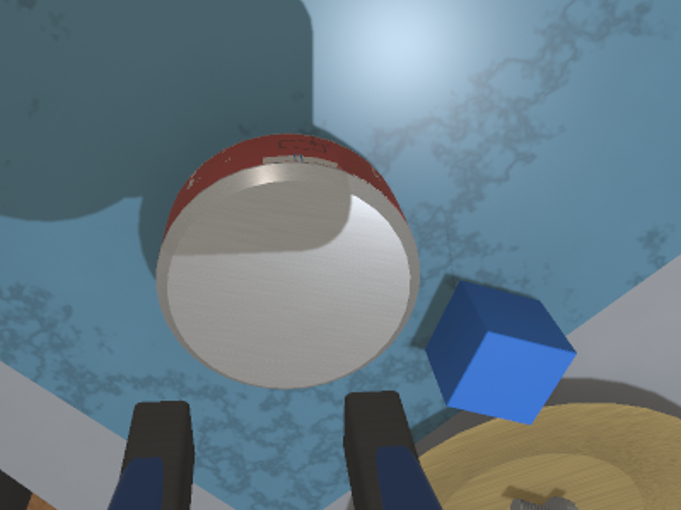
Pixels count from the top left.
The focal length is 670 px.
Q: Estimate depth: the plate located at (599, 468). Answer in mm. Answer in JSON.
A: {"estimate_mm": 310}
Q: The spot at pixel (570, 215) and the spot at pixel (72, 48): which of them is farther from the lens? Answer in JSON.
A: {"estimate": "spot at pixel (570, 215)"}
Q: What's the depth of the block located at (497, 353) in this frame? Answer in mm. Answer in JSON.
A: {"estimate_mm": 233}
